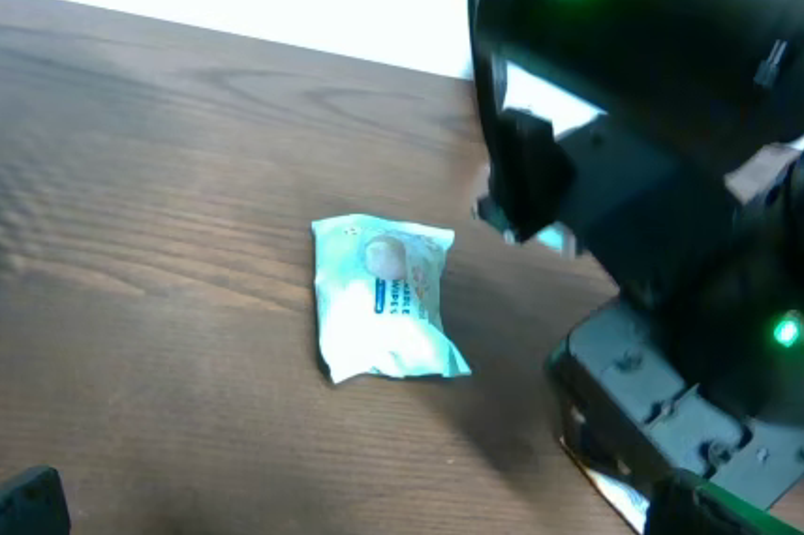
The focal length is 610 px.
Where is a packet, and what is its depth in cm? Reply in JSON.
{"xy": [380, 258], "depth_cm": 31.7}
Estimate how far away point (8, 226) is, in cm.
31.4
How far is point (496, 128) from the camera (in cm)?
20.8
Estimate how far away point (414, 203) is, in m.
0.420
